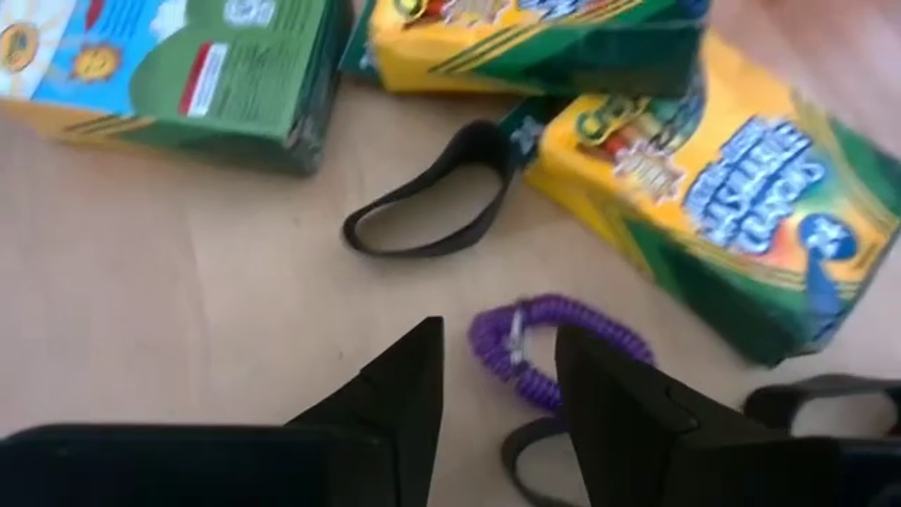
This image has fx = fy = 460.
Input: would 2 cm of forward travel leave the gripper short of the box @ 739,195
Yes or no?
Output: Yes.
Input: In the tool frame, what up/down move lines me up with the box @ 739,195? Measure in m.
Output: Move the gripper 0.026 m up.
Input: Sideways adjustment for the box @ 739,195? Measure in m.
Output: It comes to 0.076 m right.
